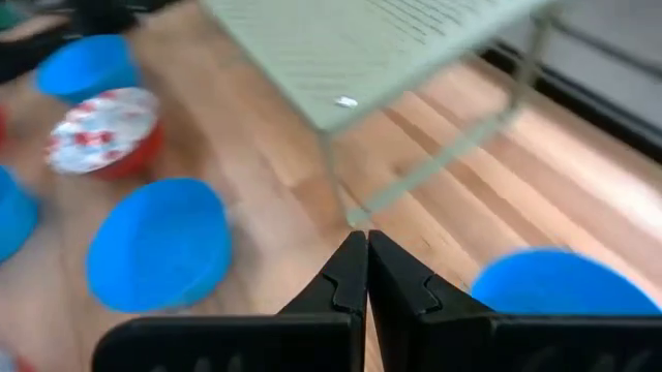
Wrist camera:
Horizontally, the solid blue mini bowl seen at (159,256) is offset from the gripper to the left.
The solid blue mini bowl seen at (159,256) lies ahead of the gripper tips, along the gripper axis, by 7 inches.
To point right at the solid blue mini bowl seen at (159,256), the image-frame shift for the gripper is down.
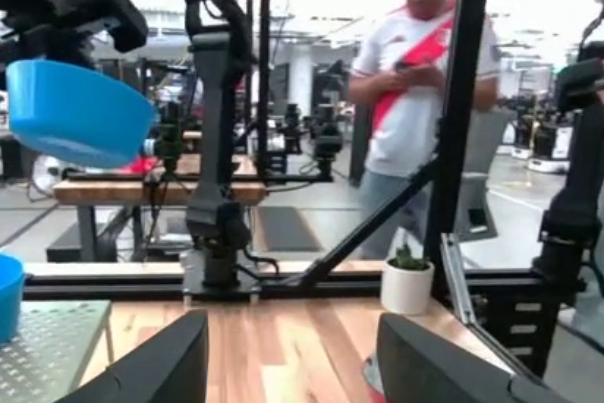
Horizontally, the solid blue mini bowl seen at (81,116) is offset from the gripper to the left.
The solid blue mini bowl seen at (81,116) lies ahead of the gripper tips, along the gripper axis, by 10 inches.
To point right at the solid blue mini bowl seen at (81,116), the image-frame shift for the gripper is up.
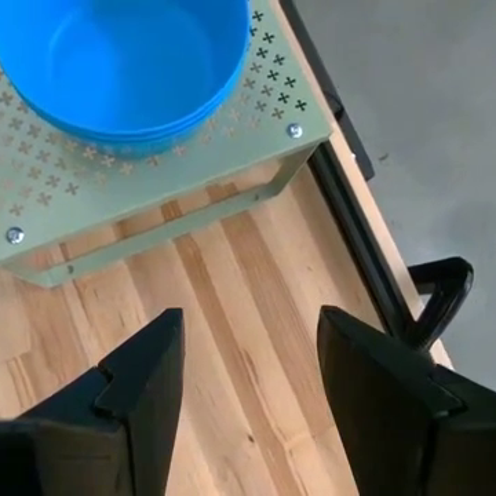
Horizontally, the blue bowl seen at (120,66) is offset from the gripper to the left.
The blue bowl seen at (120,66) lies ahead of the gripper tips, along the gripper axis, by 7 inches.
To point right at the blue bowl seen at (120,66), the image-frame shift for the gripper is up.
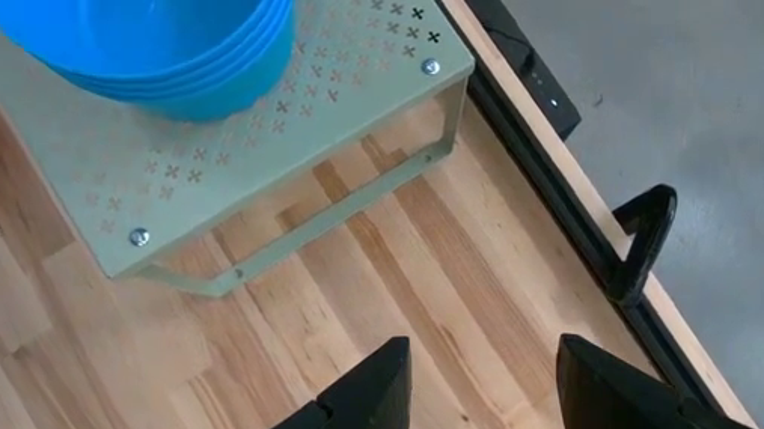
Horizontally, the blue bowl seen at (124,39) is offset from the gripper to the left.
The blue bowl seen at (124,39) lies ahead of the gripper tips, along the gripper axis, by 6 inches.
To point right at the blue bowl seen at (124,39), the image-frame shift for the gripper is up.
